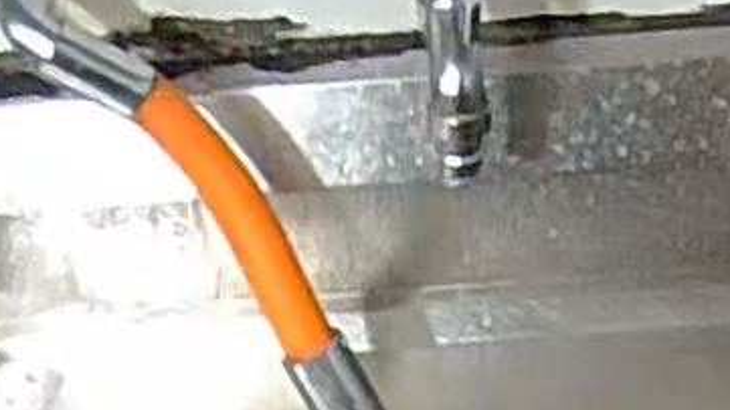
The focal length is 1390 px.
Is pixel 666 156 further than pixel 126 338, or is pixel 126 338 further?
pixel 126 338

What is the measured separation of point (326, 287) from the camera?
2.074ft

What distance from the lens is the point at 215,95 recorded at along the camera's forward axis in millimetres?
581

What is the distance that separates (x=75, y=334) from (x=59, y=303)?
0.059 ft

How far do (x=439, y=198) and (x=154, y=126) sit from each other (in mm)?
152

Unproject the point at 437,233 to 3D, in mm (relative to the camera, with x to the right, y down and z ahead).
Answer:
(32, 13, 619)

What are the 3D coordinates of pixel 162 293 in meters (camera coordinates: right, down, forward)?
(-0.095, 0.042, 0.660)

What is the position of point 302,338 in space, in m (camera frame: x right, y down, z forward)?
(-0.023, 0.050, 0.526)

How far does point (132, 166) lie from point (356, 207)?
0.104 m

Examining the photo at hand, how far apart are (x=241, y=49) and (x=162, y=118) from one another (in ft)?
0.276

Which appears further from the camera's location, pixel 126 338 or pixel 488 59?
pixel 126 338

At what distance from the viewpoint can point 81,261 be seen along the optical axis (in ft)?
2.096

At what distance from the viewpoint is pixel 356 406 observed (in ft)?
1.710

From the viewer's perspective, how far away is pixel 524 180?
591 mm

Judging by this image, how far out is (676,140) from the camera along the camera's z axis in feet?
1.918

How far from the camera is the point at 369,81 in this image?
1.929 feet

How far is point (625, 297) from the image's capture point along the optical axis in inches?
24.63

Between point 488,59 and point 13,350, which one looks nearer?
point 488,59

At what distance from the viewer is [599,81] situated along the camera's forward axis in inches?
22.64

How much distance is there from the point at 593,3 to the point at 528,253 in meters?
0.115

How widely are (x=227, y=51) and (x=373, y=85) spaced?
63mm
